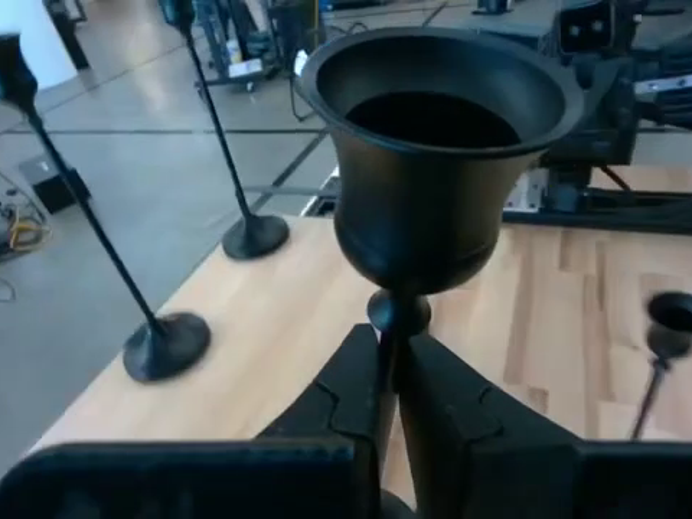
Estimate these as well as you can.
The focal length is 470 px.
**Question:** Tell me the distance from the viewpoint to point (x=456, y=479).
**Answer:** 6.3 cm

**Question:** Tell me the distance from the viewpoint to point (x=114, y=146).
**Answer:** 361.6 cm

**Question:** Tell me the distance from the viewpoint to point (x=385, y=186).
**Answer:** 7.3 cm

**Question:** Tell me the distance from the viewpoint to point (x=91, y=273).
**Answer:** 232.9 cm

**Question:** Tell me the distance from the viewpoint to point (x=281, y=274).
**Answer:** 42.7 cm

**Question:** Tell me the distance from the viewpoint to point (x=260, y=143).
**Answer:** 320.8 cm

